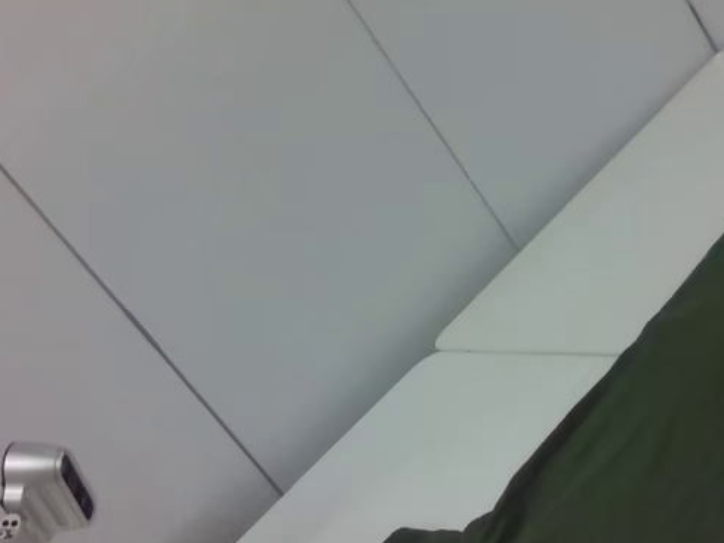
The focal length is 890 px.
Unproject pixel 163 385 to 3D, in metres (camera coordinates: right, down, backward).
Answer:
(-0.195, 0.112, -0.889)

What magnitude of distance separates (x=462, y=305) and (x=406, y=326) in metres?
0.077

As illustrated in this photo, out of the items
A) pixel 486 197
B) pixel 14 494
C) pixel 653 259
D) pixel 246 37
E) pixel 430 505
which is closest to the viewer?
pixel 14 494

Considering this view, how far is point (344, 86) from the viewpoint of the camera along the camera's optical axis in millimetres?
962

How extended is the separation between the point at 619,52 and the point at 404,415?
1.803 ft

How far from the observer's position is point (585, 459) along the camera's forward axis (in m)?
0.593

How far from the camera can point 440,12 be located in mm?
1001

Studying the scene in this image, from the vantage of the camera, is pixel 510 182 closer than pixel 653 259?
No

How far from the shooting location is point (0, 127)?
0.821 metres

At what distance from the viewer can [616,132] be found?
111.1 centimetres

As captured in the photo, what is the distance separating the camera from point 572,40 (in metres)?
1.072

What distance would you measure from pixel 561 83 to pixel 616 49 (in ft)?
0.291

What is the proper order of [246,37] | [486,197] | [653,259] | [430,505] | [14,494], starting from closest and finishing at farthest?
[14,494] < [430,505] < [653,259] < [246,37] < [486,197]

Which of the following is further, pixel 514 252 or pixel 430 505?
pixel 514 252

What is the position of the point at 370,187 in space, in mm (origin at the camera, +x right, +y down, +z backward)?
(10, -93, -981)

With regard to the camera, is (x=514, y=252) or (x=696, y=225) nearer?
(x=696, y=225)

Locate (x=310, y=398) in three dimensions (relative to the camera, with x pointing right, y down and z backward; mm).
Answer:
(-55, 135, -952)

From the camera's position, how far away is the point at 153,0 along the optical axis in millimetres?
873

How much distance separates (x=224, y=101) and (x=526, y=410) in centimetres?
43.8

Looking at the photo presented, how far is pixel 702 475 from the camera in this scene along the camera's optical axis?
507 millimetres

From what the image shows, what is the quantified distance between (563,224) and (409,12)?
0.290 meters

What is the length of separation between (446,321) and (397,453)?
10.38 inches

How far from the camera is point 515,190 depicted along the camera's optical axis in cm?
105.9
